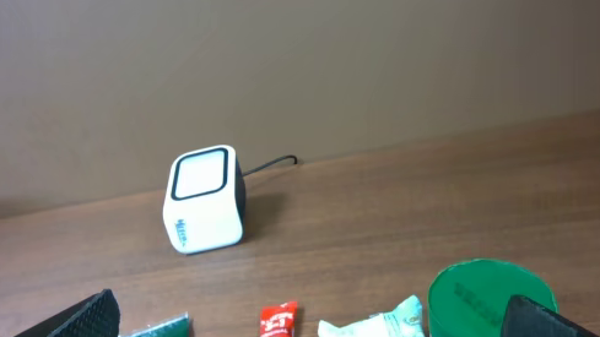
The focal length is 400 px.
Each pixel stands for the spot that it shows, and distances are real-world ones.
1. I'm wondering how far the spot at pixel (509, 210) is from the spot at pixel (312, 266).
About 21.3 centimeters
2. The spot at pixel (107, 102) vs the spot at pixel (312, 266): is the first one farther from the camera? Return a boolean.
True
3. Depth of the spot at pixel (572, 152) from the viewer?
About 47.2 centimeters
